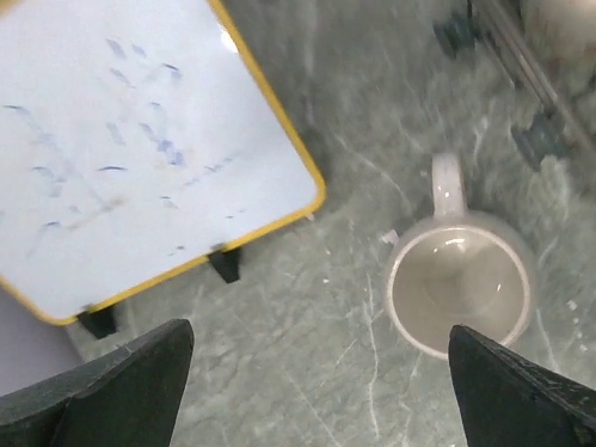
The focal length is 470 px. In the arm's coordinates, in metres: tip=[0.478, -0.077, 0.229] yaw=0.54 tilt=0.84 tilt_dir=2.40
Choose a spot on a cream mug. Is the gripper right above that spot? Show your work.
Cream mug: pixel (459, 292)
Where the gripper would land: (397, 285)
Error right in the picture: about 0.033 m
Error up in the picture: about -0.011 m
Picture right, in the arm's axes = (cos(yaw), sin(yaw)) = (cos(0.54), sin(0.54)) = (0.858, 0.514)
Picture up, in the arm's axes = (-sin(yaw), cos(yaw)) = (-0.514, 0.858)
Move = error right * picture right + error up * picture up = 0.033 * (0.858, 0.514) + (-0.011) * (-0.514, 0.858) = (0.034, 0.008) m
Target = tip + move = (0.478, -0.077) + (0.034, 0.008) = (0.512, -0.069) m
Length of the move = sqrt(0.034^2 + 0.008^2) = 0.035 m
Lined up (within 0.02 m)? 0.035 >= 0.02, so no
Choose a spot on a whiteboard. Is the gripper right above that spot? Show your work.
Whiteboard: pixel (109, 148)
Where the gripper would land: (397, 285)
Error right in the picture: about -0.204 m
Error up in the picture: about 0.092 m
Picture right, in the arm's axes = (cos(yaw), sin(yaw)) = (cos(0.54), sin(0.54)) = (0.858, 0.514)
Picture up, in the arm's axes = (-sin(yaw), cos(yaw)) = (-0.514, 0.858)
Move = error right * picture right + error up * picture up = -0.204 * (0.858, 0.514) + 0.092 * (-0.514, 0.858) = (-0.222, -0.026) m
Target = tip + move = (0.478, -0.077) + (-0.222, -0.026) = (0.256, -0.103) m
Length of the move = sqrt((-0.222)^2 + (-0.026)^2) = 0.224 m
Lined up (within 0.02 m)? 0.224 >= 0.02, so no
